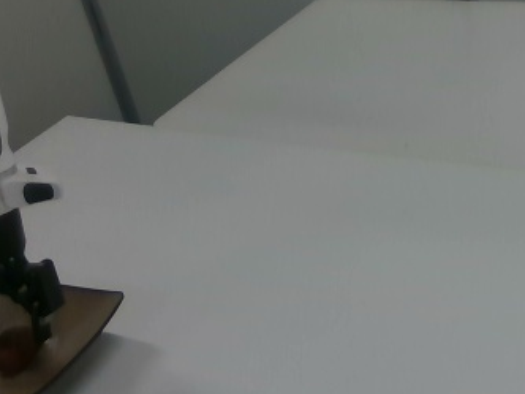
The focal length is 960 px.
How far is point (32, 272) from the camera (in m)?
1.090
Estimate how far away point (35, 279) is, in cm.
109.4
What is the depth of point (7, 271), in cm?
110.6
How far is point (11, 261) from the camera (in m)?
1.100
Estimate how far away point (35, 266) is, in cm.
109.5
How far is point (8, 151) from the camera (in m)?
1.073
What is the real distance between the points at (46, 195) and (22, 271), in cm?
9.5
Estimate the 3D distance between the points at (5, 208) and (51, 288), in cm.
10.9
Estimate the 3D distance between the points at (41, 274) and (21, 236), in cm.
5.2
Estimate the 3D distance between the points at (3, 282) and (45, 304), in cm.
5.3
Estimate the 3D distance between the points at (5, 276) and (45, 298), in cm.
5.5
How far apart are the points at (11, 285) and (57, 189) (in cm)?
12.6
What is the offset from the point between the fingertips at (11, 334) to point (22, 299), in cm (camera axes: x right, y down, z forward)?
3.2, -4.7, -5.1
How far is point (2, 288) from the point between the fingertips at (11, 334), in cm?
7.8
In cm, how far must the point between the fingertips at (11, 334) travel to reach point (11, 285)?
8.4
